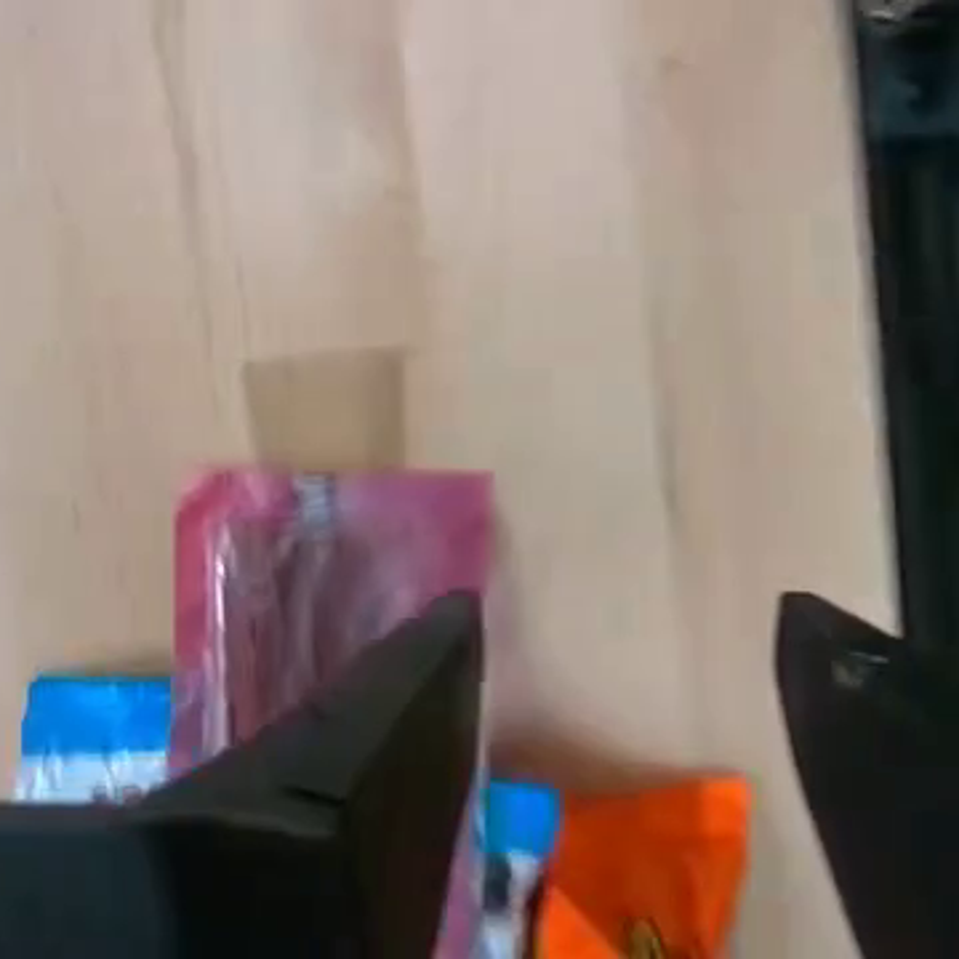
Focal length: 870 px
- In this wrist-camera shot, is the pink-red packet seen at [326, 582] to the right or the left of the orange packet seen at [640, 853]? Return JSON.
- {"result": "left"}
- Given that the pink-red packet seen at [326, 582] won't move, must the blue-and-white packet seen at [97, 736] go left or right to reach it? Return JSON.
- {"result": "right"}
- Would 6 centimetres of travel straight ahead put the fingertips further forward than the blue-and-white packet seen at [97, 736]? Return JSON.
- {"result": true}
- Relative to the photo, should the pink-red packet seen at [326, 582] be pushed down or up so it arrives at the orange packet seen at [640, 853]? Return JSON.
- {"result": "down"}
